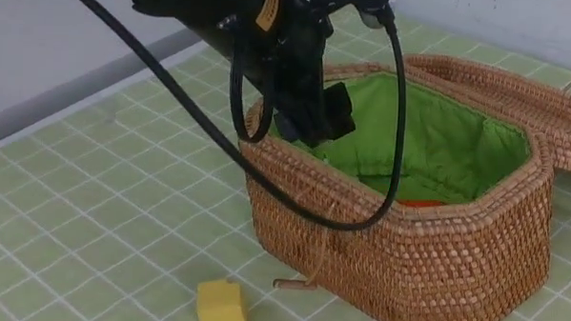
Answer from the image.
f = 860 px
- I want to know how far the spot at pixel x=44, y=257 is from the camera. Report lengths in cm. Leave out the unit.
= 85.6
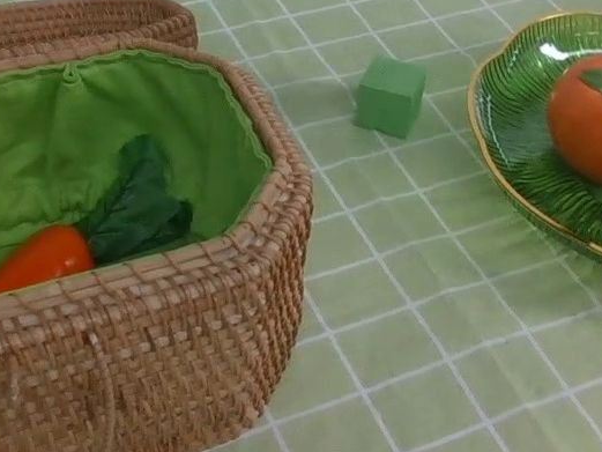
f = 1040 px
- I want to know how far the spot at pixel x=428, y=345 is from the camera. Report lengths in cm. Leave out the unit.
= 53.4
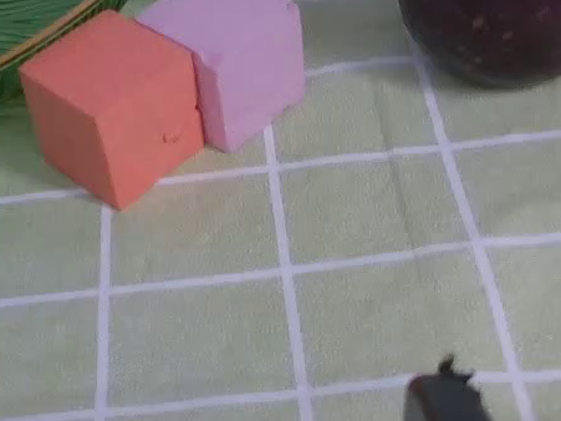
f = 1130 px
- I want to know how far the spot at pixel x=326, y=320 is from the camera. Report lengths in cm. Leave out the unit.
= 28.1
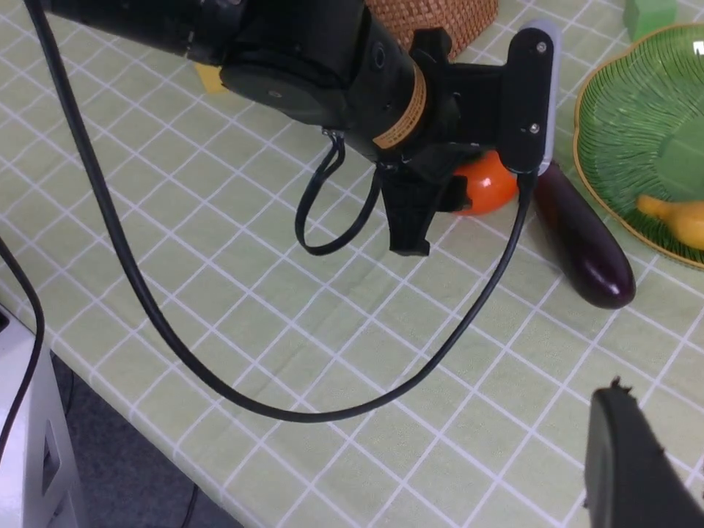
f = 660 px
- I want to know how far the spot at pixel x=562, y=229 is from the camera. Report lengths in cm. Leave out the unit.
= 47.8
